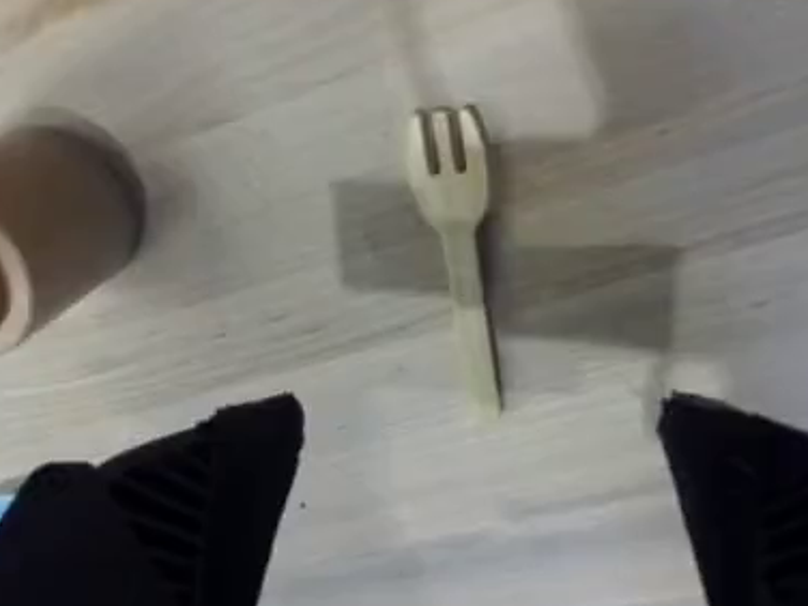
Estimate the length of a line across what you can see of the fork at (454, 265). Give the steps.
True size ~ 8.7 cm
Edges: (443, 110), (461, 361)
Size in pixels = sqrt((461 - 443)**2 + (361 - 110)**2) = 252 px
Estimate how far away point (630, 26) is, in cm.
22.2
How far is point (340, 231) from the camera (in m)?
0.268
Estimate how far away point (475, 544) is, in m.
0.330
